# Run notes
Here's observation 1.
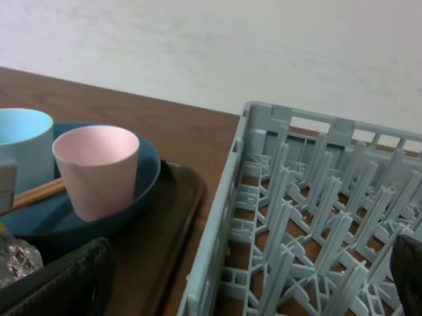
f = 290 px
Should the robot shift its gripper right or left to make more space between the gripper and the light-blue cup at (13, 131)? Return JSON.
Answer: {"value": "right"}
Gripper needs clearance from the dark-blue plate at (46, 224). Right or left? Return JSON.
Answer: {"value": "right"}
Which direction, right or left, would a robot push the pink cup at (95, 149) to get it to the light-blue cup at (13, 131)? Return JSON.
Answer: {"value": "left"}
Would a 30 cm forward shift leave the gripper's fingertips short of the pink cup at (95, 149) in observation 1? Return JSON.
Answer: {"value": false}
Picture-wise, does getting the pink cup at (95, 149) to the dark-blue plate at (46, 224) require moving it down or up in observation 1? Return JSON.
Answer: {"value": "down"}
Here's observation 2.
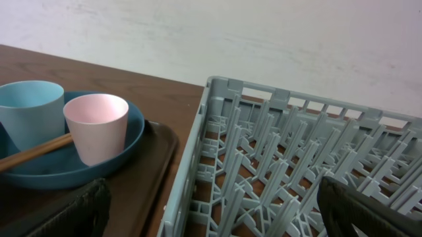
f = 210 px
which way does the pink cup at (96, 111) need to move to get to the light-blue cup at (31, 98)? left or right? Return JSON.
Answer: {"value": "left"}
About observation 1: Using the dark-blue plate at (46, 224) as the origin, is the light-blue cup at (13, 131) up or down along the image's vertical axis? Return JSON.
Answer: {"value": "up"}
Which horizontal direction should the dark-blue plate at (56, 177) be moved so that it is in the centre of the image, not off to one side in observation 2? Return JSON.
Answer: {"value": "right"}
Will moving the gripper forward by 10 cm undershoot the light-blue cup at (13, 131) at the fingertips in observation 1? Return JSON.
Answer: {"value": true}
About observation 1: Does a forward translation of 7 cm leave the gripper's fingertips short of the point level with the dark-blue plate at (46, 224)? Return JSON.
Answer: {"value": true}
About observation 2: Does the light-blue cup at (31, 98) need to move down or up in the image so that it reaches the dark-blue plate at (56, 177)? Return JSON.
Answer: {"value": "down"}
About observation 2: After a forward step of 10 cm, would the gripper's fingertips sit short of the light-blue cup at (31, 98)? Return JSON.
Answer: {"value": true}
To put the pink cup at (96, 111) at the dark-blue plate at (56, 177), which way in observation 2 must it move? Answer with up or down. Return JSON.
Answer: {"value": "down"}
